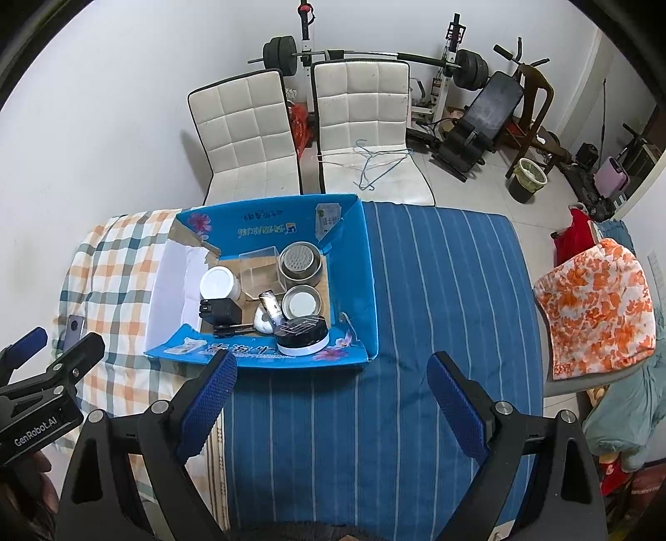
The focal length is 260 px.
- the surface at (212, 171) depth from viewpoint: 40.3 inches
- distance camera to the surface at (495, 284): 17.0 inches
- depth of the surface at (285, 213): 16.1 inches
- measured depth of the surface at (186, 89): 32.5 inches
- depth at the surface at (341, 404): 14.4 inches
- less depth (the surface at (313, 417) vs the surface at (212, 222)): The surface at (313, 417)
